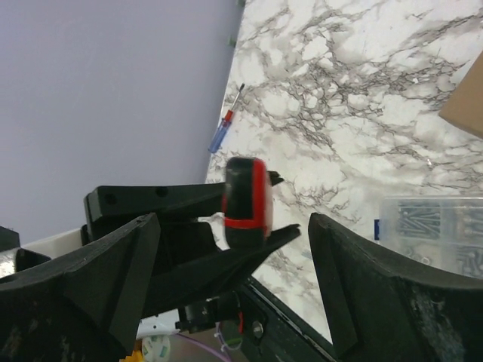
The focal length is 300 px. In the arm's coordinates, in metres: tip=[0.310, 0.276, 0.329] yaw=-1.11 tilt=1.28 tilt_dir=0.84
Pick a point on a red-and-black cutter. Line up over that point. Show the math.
Red-and-black cutter: at (247, 207)
Spot straight below the gripper: (451, 234)
Gap right in the picture ≈ 0.039 m (as if seen from straight overhead; perspective puts the point's pixel left of the landing spot)
Gap up in the picture ≈ 0.001 m
Picture right, in the arm's axes = (cos(yaw), sin(yaw)) = (cos(-1.11), sin(-1.11)) = (0.445, -0.896)
Picture up, in the arm's axes = (-sin(yaw), cos(yaw)) = (0.896, 0.445)
Move = gap right × picture right + gap up × picture up = 0.039 × (0.445, -0.896) + 0.001 × (0.896, 0.445) = (0.018, -0.034) m
Goal = tip + move = (0.310, 0.276) + (0.018, -0.034) = (0.328, 0.242) m
Length of the move = √(0.018² + (-0.034)²) = 0.038 m
Already lined up (within 0.02 m)? 0.038 ≥ 0.02, so no
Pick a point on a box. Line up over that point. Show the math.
Box: at (462, 111)
Spot straight below the gripper: (451, 234)
Gap right in the picture ≈ 0.046 m
Gap up in the picture ≈ 0.116 m
Picture right, in the arm's axes = (cos(yaw), sin(yaw)) = (cos(-1.11), sin(-1.11)) = (0.445, -0.896)
Picture up, in the arm's axes = (-sin(yaw), cos(yaw)) = (0.896, 0.445)
Move = gap right × picture right + gap up × picture up = 0.046 × (0.445, -0.896) + 0.116 × (0.896, 0.445) = (0.124, 0.010) m
Goal = tip + move = (0.310, 0.276) + (0.124, 0.010) = (0.434, 0.286) m
Length of the move = √(0.124² + 0.010²) = 0.124 m
Already lined up (within 0.02 m)? 0.124 ≥ 0.02, so no
